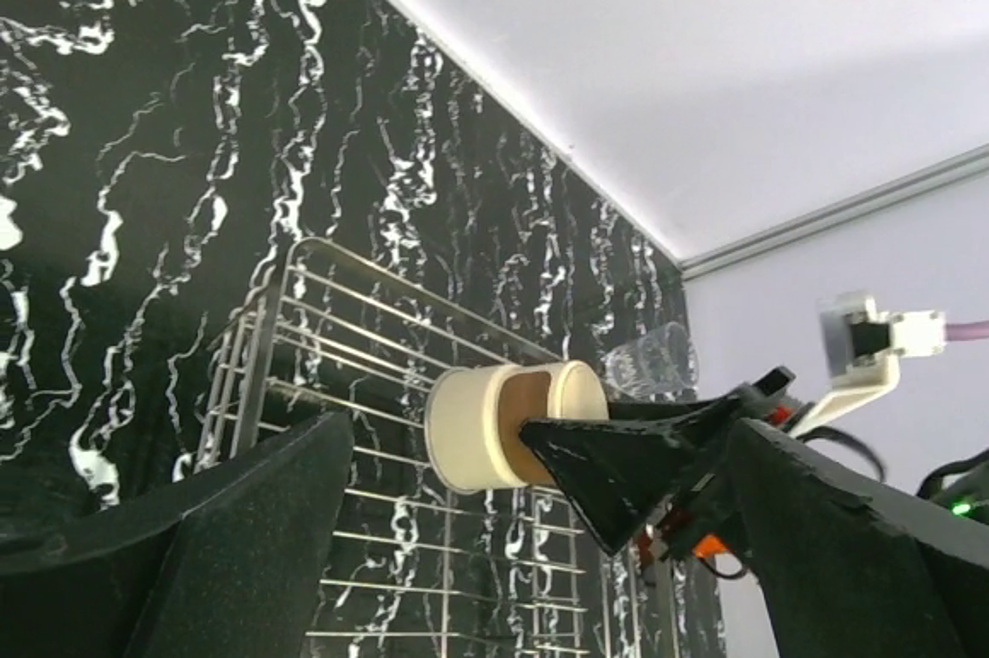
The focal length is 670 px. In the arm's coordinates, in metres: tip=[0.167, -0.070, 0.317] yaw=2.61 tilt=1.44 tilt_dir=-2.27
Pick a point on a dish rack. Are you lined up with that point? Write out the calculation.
Dish rack: pixel (468, 583)
Going straight down, the gripper lands at: (36, 575)
Offset right in the picture: about 0.299 m
Offset up in the picture: about 0.036 m
Picture right, in the arm's axes = (cos(yaw), sin(yaw)) = (cos(2.61), sin(2.61)) = (-0.862, 0.507)
Picture up, in the arm's axes = (-sin(yaw), cos(yaw)) = (-0.507, -0.862)
Move = offset right * picture right + offset up * picture up = 0.299 * (-0.862, 0.507) + 0.036 * (-0.507, -0.862) = (-0.276, 0.121) m
Target = tip + move = (0.167, -0.070) + (-0.276, 0.121) = (-0.109, 0.051) m
Distance to move = sqrt((-0.276)^2 + 0.121^2) = 0.301 m
Lined up (within 0.02 m)? 0.301 >= 0.02, so no
